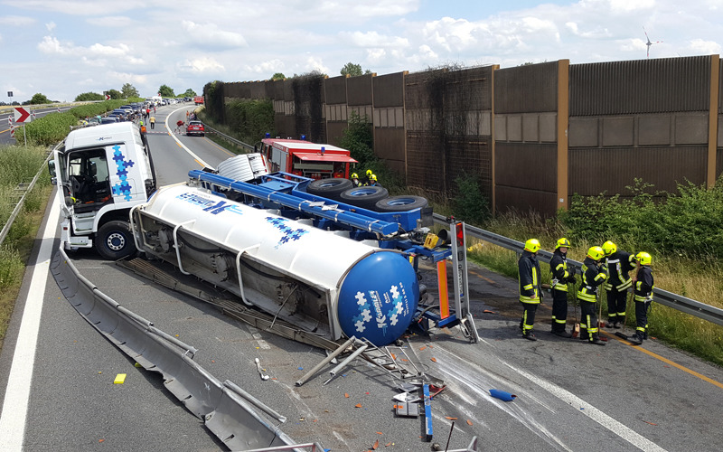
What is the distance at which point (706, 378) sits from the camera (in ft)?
26.2

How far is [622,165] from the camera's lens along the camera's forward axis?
15.2 m

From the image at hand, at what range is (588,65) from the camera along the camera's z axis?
15.3m

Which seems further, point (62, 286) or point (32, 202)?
point (32, 202)

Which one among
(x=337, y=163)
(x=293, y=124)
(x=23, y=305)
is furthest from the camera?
(x=293, y=124)

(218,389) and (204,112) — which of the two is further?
(204,112)

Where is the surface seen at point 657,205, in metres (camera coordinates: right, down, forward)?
(6.81, -0.47, 14.78)

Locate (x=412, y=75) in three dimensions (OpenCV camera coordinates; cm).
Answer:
(187, -551, 2350)

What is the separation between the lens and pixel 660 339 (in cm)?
954

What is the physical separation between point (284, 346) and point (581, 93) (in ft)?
34.1

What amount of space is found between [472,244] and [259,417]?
11.0 metres

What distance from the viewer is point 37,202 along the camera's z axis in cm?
2052

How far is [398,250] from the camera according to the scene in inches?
358

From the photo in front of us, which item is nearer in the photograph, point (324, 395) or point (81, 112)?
point (324, 395)

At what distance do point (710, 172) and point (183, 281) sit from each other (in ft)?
37.8

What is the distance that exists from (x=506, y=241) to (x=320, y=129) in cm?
2183

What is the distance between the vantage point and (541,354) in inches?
349

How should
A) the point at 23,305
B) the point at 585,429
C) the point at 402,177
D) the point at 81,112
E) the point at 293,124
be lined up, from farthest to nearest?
1. the point at 81,112
2. the point at 293,124
3. the point at 402,177
4. the point at 23,305
5. the point at 585,429

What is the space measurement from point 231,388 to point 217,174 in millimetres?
9019

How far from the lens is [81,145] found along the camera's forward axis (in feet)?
45.0

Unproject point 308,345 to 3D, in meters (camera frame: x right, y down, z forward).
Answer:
(-0.73, 1.66, 8.92)

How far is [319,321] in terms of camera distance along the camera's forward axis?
9172 millimetres

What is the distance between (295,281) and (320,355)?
1.30 meters
